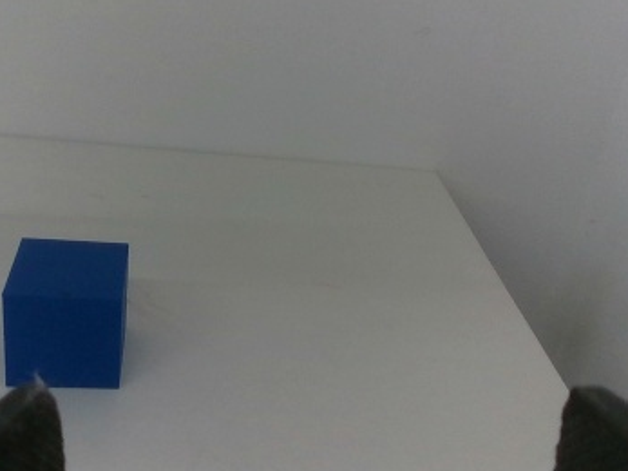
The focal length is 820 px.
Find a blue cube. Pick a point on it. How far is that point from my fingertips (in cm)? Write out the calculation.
Where the fingertips would meet: at (310, 446), depth ~ 11.9 cm
Blue cube: at (64, 294), depth ~ 36.3 cm
Ahead = object depth - fingertip depth = 36.3 - 11.9 = 24.4 cm
Right of the fingertips ~ -9.4 cm
Down from the fingertips ~ -0.1 cm
Distance = sqrt(ahead**2 + right**2 + down**2) = sqrt(24.4**2 + (-9.4)**2 + (-0.1)**2) = 26.1 cm
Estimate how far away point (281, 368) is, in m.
0.414
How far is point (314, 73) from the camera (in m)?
0.628
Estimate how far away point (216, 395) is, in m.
0.389
